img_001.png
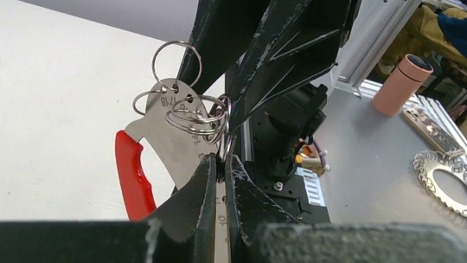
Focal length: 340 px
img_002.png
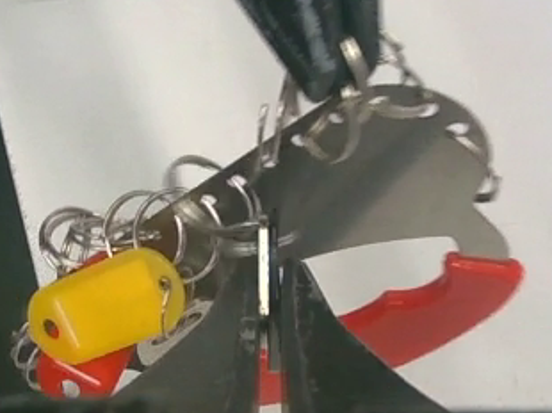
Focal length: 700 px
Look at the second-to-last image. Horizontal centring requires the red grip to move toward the right.
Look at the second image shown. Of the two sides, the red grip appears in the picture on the right.
